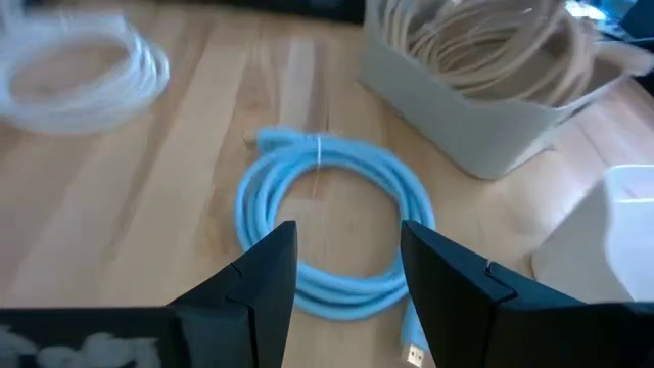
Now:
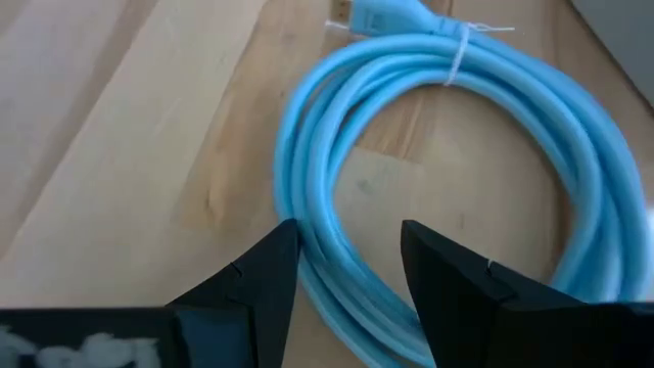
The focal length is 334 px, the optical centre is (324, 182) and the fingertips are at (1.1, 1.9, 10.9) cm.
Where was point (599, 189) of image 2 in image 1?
[406, 204]
